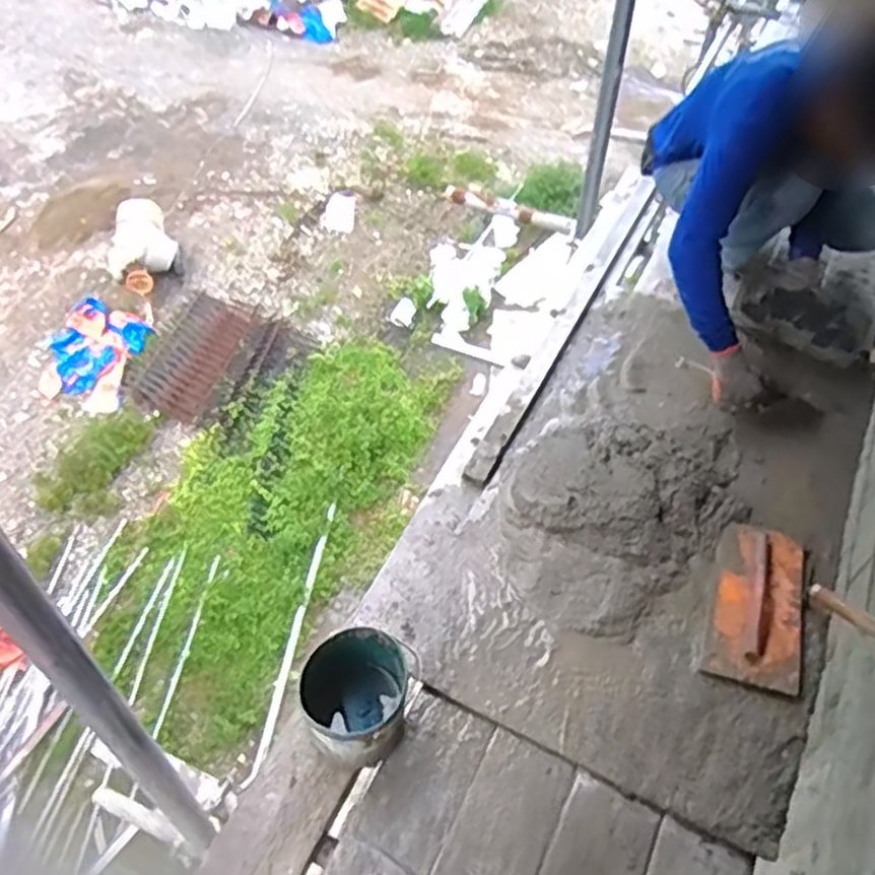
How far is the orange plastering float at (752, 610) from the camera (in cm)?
145.4
